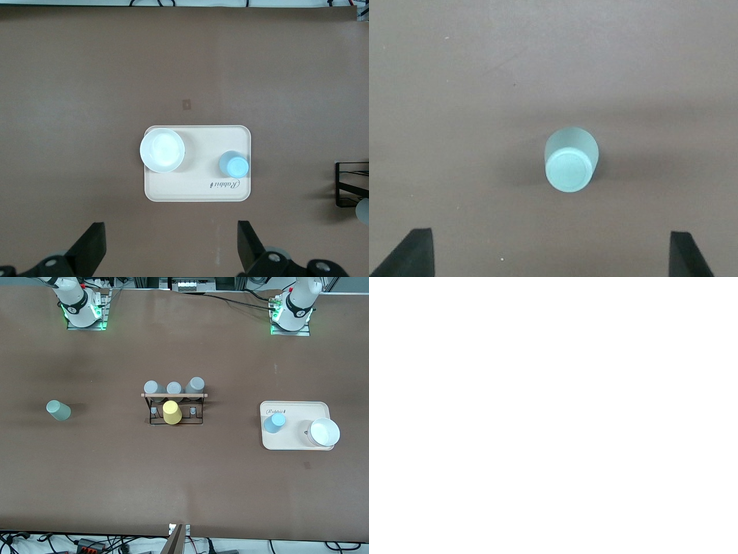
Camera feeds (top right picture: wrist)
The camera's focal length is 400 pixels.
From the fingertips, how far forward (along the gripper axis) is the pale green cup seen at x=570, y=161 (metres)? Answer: 0.312 m
